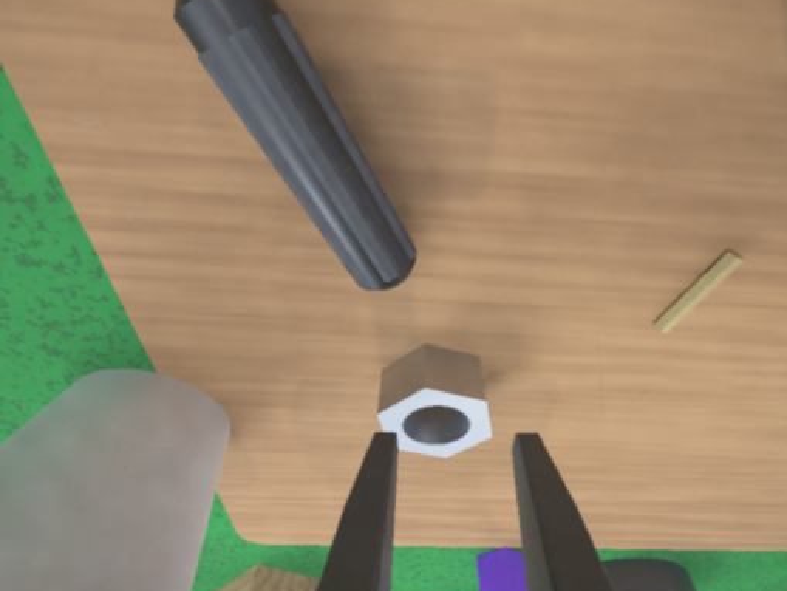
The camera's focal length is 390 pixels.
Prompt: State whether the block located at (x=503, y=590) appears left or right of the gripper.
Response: right

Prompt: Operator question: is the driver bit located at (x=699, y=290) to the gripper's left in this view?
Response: no

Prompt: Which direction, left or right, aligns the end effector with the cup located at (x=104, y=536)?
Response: left

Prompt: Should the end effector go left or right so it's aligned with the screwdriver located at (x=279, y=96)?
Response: left

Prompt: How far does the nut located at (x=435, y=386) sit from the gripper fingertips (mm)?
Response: 18 millimetres

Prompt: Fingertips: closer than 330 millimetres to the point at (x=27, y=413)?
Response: yes

